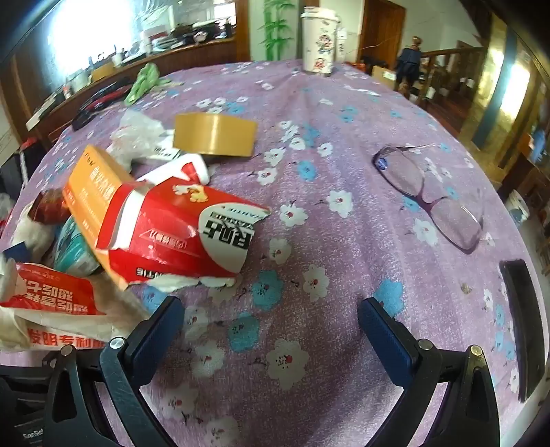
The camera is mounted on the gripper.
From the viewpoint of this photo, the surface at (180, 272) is 10.1 centimeters away.
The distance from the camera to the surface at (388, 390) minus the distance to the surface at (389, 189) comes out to -7.3 centimeters.
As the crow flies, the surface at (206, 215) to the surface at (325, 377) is 10.5 centimeters.
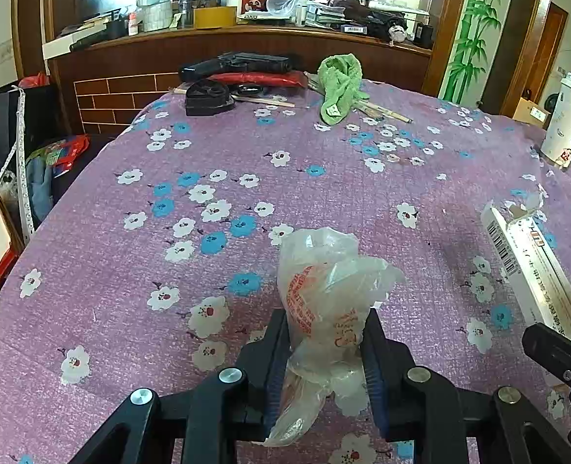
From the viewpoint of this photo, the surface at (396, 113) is 42.0 centimeters away.
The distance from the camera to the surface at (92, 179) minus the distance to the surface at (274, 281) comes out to 7.1 centimeters.
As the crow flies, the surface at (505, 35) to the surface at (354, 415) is 100.9 centimeters.
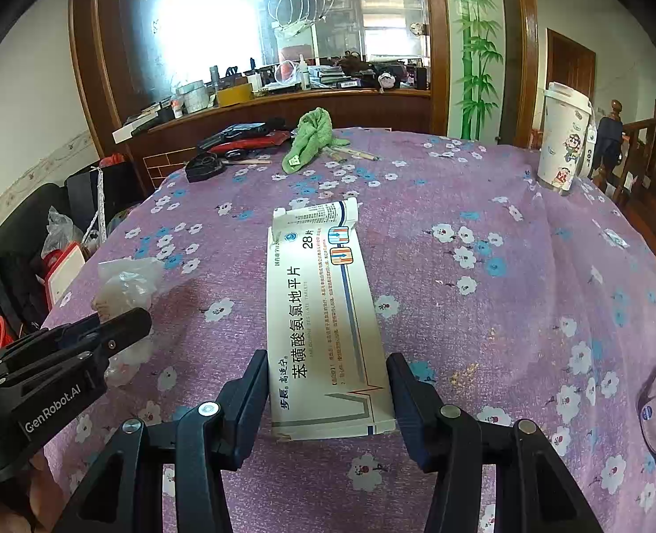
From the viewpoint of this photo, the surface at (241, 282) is 22.3 centimeters away.
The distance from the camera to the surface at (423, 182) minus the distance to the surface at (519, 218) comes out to 7.0 centimeters.
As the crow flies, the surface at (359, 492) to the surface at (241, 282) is 18.1 centimeters.
